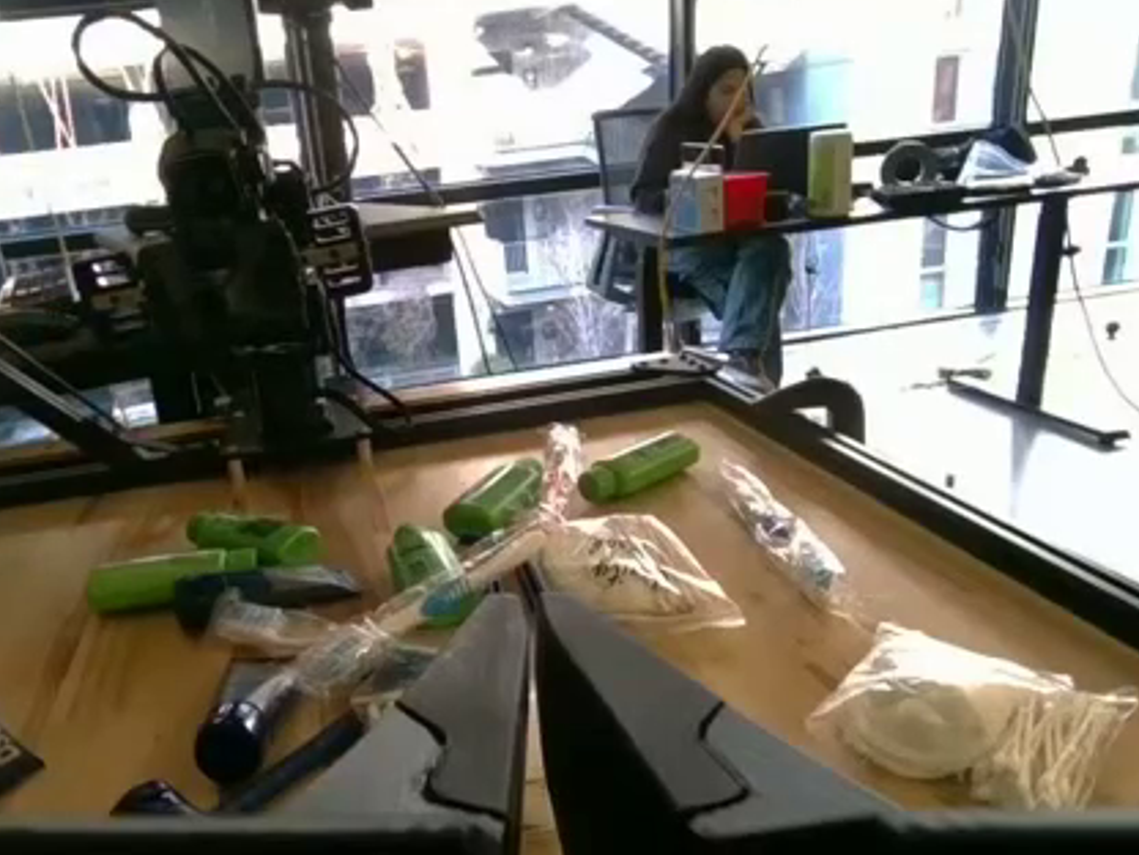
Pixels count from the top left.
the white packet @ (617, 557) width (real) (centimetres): 9
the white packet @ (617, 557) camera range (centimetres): 47
